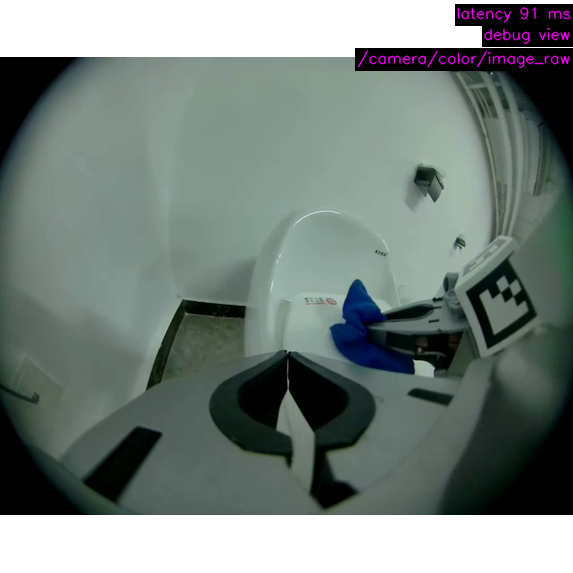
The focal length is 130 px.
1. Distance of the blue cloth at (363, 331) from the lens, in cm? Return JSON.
{"answer_cm": 14.7}
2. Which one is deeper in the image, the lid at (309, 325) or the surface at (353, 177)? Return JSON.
{"answer": "surface at (353, 177)"}
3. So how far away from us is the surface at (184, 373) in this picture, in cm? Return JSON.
{"answer_cm": 39.9}
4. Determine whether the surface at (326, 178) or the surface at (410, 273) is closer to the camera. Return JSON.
{"answer": "surface at (326, 178)"}
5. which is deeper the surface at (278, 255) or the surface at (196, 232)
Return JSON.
{"answer": "surface at (196, 232)"}
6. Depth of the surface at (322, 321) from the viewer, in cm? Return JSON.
{"answer_cm": 20.8}
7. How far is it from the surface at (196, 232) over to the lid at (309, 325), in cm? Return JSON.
{"answer_cm": 52.6}
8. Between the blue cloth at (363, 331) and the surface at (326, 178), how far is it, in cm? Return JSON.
{"answer_cm": 54.4}
